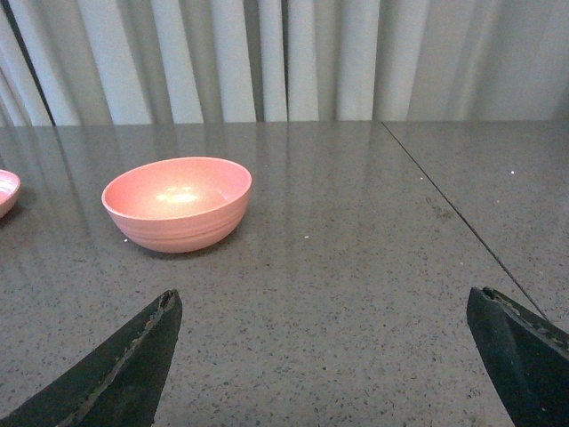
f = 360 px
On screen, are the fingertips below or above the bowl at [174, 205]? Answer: In the 2D image, the fingertips are below the bowl at [174, 205].
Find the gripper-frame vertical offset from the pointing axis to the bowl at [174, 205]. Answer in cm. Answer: Move 11.3 centimetres down.
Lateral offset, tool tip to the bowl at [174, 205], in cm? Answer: 13.0 centimetres to the left or so.
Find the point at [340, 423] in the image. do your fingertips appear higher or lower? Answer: In the image, the fingertips appear higher than the point at [340, 423].
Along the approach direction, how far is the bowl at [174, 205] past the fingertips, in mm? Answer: Roughly 267 millimetres ahead of the tips.
